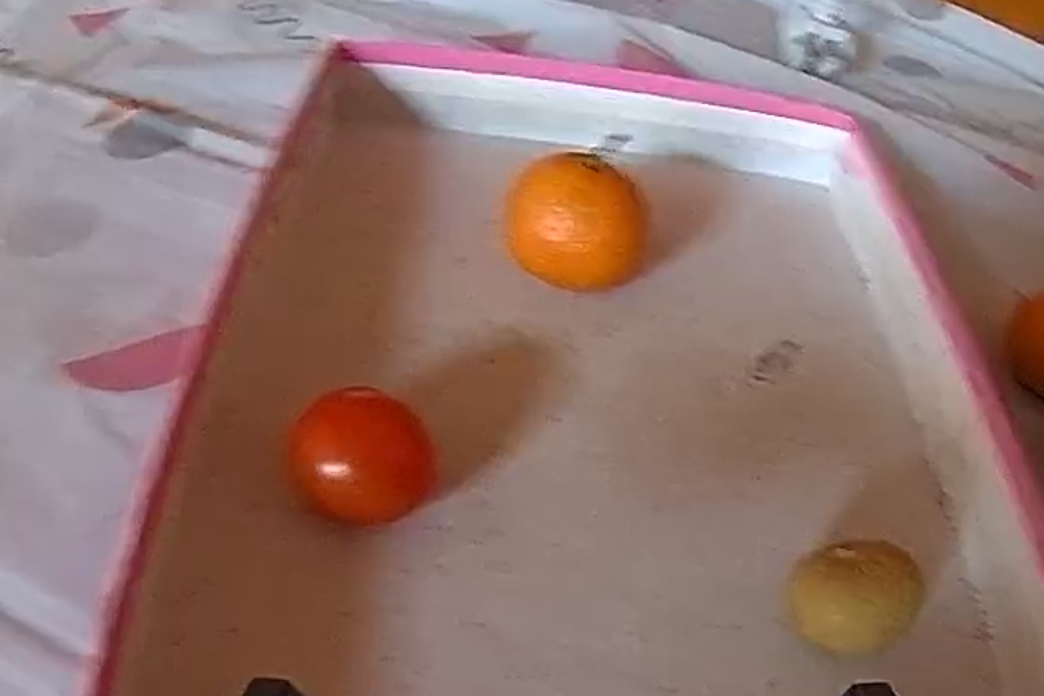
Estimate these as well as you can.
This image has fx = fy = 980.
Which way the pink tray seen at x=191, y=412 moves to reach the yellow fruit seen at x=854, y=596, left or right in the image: right.
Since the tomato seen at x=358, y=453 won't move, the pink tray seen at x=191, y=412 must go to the right in the image to meet it.
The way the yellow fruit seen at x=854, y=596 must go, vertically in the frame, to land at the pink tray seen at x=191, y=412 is up.
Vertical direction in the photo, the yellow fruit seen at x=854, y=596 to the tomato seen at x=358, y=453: up.
